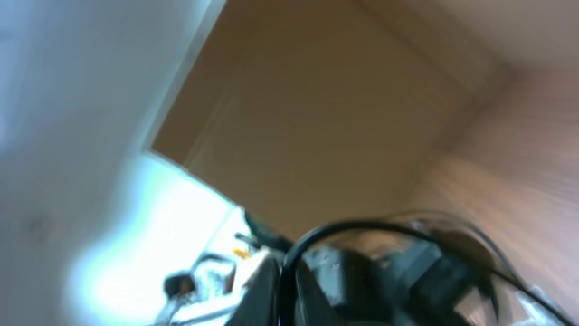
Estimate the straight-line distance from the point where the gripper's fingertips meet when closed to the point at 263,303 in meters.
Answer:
0.032

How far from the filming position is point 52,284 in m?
2.628

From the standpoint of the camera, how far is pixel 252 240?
209.8 cm

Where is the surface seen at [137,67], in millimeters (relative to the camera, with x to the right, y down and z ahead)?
(-1022, -652, 2006)

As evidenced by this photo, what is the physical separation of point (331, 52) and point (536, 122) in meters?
0.497

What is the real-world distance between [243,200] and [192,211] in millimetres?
1668

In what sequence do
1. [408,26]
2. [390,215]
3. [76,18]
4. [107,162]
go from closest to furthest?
[408,26] < [390,215] < [76,18] < [107,162]

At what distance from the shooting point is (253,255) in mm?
2207

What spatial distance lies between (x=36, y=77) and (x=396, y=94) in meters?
2.351

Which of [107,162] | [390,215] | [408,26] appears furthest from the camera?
[107,162]

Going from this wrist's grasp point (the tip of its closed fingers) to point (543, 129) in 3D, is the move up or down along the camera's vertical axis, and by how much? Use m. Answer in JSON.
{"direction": "up", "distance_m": 0.105}

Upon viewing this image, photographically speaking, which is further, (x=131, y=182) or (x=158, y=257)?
(x=158, y=257)

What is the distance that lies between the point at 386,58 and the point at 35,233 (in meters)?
3.017

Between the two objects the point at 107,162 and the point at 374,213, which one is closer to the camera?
the point at 374,213

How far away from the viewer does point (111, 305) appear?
2746 millimetres

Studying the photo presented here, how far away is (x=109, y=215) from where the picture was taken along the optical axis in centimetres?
240.8

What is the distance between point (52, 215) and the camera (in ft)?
7.804

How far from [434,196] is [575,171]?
0.305m

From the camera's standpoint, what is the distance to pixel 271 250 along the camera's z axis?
6.637 ft

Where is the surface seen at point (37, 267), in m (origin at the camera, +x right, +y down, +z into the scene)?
(-2.192, 0.926, 2.558)

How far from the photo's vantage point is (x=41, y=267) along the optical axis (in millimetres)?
2560

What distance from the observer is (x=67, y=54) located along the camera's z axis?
193.7cm

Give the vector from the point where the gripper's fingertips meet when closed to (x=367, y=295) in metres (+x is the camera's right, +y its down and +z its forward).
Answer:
(0.070, 0.079, 0.155)

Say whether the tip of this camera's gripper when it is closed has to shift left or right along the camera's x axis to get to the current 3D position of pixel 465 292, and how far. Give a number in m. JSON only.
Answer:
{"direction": "right", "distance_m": 0.149}

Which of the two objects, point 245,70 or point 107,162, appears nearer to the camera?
point 245,70

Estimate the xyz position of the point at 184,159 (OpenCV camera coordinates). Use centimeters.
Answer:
(-31.9, -0.8, 91.4)

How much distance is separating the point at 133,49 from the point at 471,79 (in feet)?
6.558
